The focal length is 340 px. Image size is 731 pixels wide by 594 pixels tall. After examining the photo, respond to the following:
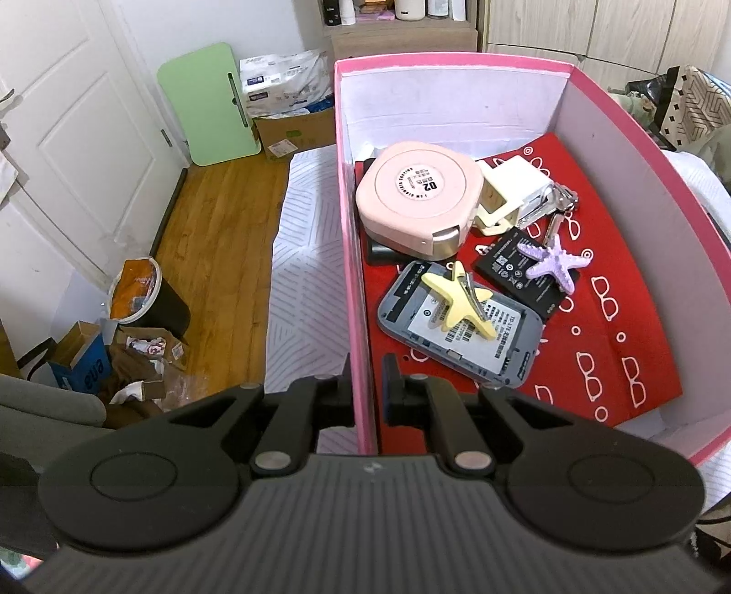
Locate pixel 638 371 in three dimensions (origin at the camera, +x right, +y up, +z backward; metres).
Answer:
(0.175, -0.058, -0.166)

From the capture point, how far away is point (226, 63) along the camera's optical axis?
1113 mm

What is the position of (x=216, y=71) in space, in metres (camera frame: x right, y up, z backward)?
(-0.650, 0.890, -1.136)

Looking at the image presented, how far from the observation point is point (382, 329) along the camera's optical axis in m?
0.206

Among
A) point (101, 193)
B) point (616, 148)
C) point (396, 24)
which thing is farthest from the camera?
point (101, 193)

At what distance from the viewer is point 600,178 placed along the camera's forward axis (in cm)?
22.4

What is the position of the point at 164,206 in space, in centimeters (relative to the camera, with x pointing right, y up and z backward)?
(-94.3, 34.8, -133.8)

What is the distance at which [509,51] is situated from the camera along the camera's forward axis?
33.11 inches

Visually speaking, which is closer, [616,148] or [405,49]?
[616,148]

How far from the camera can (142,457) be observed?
0.052m

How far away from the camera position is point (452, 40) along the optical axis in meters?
0.846

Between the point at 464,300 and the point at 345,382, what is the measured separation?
0.382ft

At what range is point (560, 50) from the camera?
799 millimetres

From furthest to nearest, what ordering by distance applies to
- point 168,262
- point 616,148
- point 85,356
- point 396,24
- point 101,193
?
point 168,262, point 101,193, point 396,24, point 85,356, point 616,148

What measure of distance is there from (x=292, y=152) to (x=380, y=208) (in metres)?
1.301

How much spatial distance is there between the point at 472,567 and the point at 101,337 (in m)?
1.050

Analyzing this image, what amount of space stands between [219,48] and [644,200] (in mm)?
1499

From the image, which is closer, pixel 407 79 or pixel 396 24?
pixel 407 79

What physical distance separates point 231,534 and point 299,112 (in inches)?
54.50

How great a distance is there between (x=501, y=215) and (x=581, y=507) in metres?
0.213

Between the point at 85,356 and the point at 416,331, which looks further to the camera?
the point at 85,356

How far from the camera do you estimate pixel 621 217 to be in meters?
0.207

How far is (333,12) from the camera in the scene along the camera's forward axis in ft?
2.710
